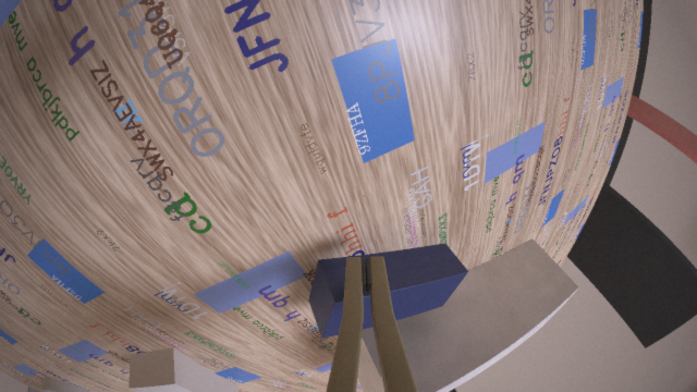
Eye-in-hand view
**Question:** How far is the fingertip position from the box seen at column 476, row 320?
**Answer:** 0.132 m.

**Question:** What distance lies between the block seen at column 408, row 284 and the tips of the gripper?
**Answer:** 0.033 m.

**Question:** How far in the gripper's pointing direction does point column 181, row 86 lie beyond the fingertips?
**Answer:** 0.011 m.

